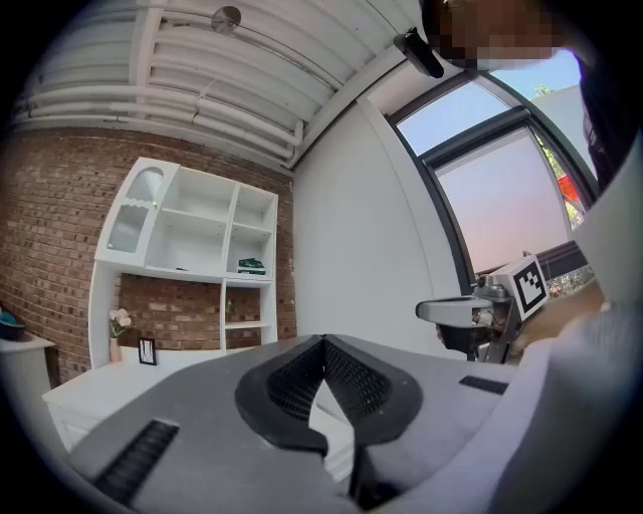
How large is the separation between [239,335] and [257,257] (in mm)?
600

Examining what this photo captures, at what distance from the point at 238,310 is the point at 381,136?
156.9 centimetres

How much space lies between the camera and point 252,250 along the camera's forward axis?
1113mm

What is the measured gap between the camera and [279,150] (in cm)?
131.3

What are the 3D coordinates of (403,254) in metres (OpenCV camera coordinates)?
(0.376, -0.011, 0.658)

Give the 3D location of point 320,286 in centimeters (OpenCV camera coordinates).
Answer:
(-1.2, 21.4, 107.3)

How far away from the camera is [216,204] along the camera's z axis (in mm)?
1011

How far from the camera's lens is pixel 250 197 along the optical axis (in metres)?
1.061

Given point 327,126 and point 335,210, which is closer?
point 335,210

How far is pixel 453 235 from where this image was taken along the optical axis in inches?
25.69

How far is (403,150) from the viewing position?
691mm

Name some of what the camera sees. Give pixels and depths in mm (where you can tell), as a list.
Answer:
- white shelf (192,232): 847 mm
- brick wall (60,242)

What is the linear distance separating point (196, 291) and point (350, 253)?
1058 millimetres

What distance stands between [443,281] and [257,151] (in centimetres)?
181.5

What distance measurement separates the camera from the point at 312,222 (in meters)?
1.276

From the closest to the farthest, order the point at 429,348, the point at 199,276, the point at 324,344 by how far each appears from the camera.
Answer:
the point at 324,344 → the point at 429,348 → the point at 199,276

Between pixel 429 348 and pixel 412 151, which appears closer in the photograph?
pixel 429 348

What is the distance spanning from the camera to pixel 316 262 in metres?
1.148
